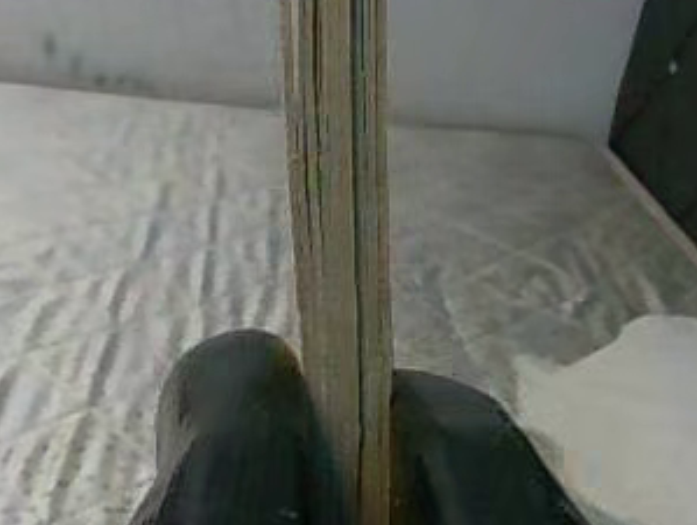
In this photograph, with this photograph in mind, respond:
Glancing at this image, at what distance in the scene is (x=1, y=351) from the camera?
2.563 feet

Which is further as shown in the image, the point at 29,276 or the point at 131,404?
the point at 29,276

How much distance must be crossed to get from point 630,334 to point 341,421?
702mm

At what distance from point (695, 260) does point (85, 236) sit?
2.307 ft

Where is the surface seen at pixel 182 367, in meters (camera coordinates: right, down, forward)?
(-0.017, 0.011, 0.095)

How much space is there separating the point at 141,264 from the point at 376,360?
894 mm

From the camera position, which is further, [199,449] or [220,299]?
[220,299]

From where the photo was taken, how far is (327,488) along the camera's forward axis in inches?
3.25

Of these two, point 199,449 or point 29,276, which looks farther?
point 29,276

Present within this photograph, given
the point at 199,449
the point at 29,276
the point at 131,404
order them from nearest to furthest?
1. the point at 199,449
2. the point at 131,404
3. the point at 29,276

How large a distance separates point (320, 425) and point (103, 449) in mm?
641

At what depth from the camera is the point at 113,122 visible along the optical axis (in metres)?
1.313

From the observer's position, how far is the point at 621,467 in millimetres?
609

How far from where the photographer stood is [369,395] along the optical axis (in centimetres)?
8.4

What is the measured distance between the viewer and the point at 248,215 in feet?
3.583

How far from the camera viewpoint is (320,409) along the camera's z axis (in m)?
0.084

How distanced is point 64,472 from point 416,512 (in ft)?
2.085

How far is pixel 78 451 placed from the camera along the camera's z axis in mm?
678

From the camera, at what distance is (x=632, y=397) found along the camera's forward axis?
663 mm

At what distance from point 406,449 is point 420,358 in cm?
79.5

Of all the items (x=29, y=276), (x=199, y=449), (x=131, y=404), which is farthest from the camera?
(x=29, y=276)

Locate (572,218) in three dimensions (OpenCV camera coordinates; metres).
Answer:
(0.276, -0.052, 1.207)

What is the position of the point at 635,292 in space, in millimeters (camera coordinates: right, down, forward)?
(308, 35, 1047)
